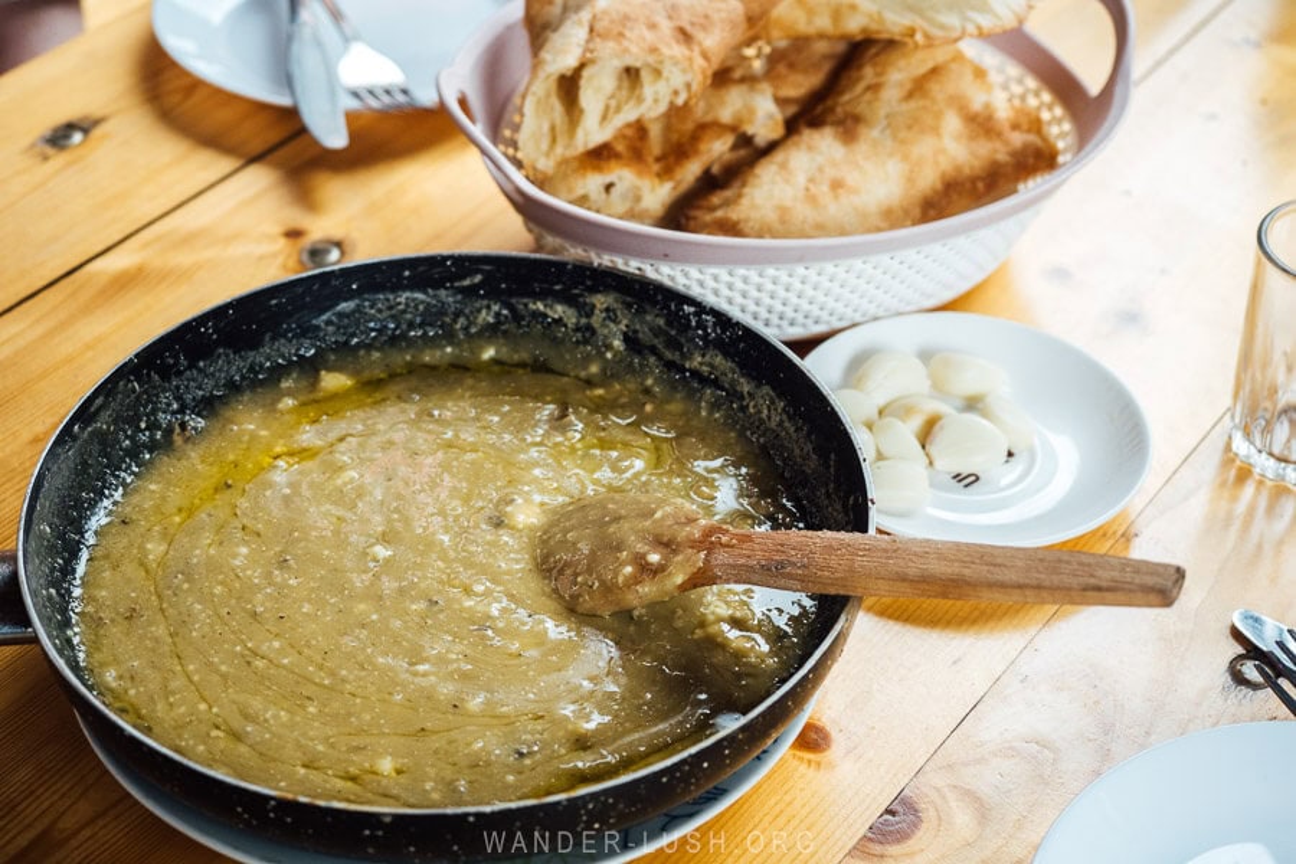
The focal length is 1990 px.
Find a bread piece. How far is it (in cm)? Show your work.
Pixel: (884, 151)
Edges: (680, 221), (1031, 111)
Size in the image = √((1031 − 680)² + (221 − 111)²) = 368 px
Real size ≈ 14.2 cm
Distance from the camera = focal length × real size ÷ size in the image = 1990 × 14.2 ÷ 368 = 76.8 cm
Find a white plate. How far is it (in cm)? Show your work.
Pixel: (1062, 416)
Edges: (846, 330), (1128, 500)
Size in the image = √((1128 − 846)² + (500 − 330)²) = 329 px
Real size ≈ 12.3 cm
Distance from the camera = focal length × real size ÷ size in the image = 1990 × 12.3 ÷ 329 = 74.4 cm
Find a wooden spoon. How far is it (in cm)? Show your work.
Pixel: (812, 562)
Edges: (536, 545), (1181, 585)
Size in the image = √((1181 − 536)² + (585 − 545)²) = 646 px
Real size ≈ 20.1 cm
Distance from the camera = focal length × real size ÷ size in the image = 1990 × 20.1 ÷ 646 = 61.9 cm
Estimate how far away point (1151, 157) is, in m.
0.898
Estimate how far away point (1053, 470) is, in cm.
73.4
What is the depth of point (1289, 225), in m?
0.750
